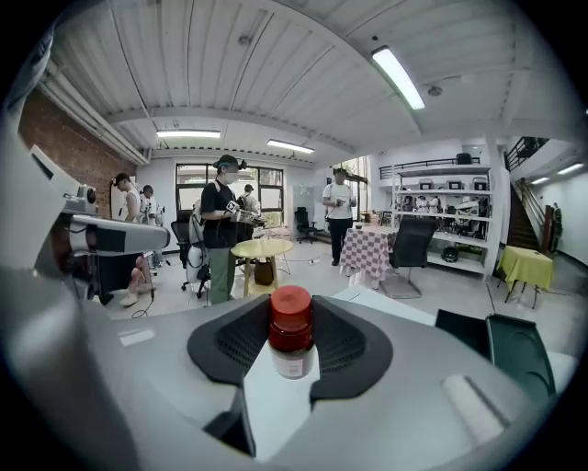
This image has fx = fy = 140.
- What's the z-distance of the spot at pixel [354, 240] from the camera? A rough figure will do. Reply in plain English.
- I'd say 2.0 m.
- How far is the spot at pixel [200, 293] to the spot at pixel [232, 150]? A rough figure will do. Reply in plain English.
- Approximately 4.0 m.
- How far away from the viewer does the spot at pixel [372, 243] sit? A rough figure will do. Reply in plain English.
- 1.7 m from the camera.
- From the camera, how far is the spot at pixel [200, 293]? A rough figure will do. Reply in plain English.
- 1.6 m, roughly.
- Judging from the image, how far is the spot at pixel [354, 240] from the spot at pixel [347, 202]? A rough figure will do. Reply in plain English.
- I get 0.7 m.
